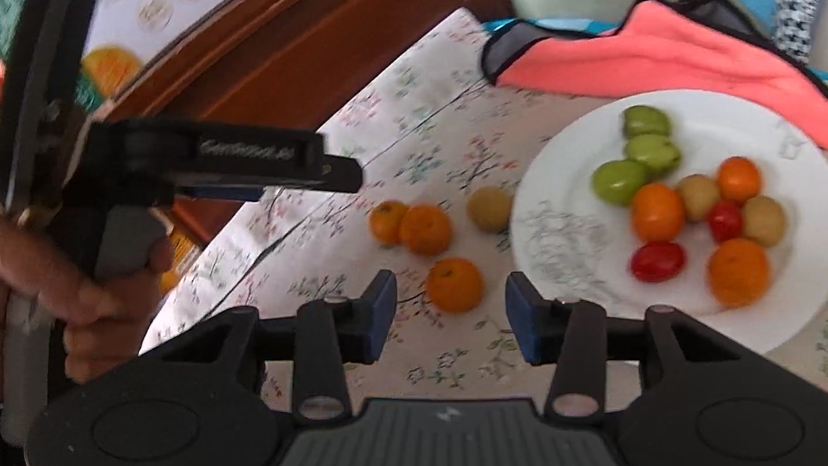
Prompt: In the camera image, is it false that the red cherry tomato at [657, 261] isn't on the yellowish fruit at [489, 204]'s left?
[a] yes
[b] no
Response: [b] no

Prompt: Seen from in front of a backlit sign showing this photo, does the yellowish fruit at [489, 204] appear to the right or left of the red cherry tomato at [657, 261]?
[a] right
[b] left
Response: [b] left

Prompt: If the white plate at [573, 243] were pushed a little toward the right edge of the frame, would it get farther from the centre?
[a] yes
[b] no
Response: [a] yes

